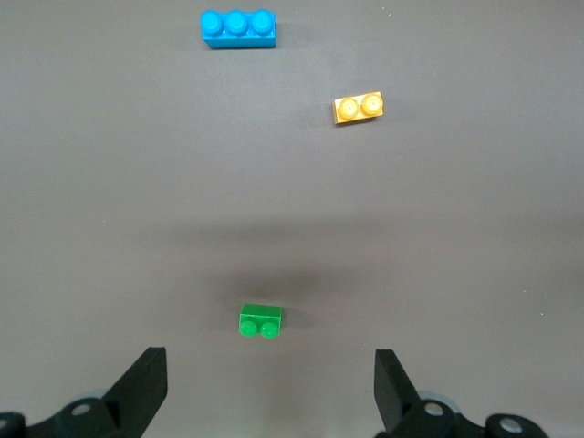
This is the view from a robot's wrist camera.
What's the distance to the spot at (29, 124) from the camera position?
A) 0.928 meters
B) 0.502 meters
B

What's the distance to the spot at (532, 278) from the camera position?
A) 1.479 meters
B) 0.920 meters
C) 0.356 meters
D) 0.572 meters
D

What's the distance to the spot at (49, 137) from the camera position?
A) 0.972 meters
B) 1.865 meters
C) 0.506 meters
C

